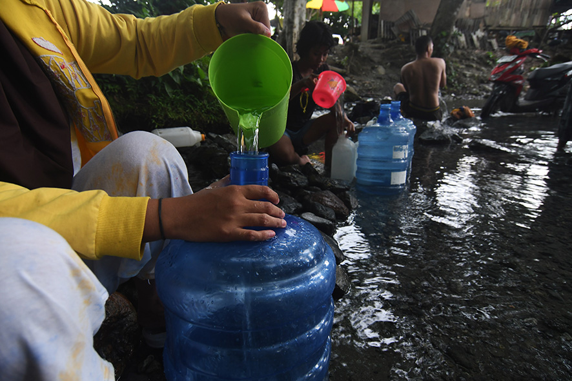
[INFO] the small white bottle at (180, 136) maximum length (m): 0.27
[INFO] far object the small white bottle at (180, 136) vs the yellow hoodie sleeve cuff at (121, 227): small white bottle
[INFO] the small white bottle at (180, 136) - width (m): 0.10
[INFO] breadth of the blue water jug at (383, 156) (m): 0.24
